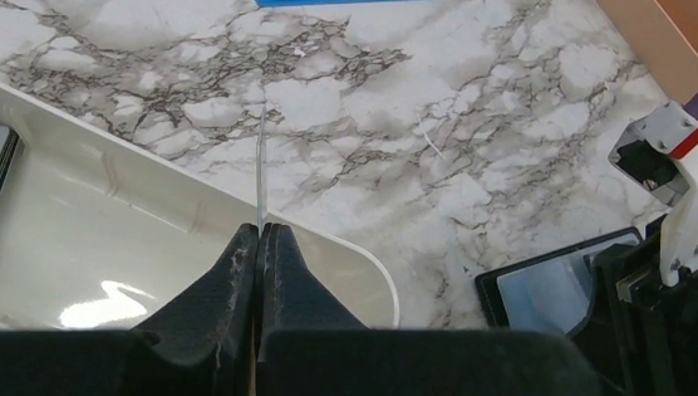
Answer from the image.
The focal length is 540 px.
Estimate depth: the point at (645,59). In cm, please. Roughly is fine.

52

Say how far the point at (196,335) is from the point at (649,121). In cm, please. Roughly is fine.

26

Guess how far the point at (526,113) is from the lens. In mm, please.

452

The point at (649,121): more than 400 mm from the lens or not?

No

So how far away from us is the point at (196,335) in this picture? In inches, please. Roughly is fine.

3

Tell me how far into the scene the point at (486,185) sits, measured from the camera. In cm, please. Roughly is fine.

42

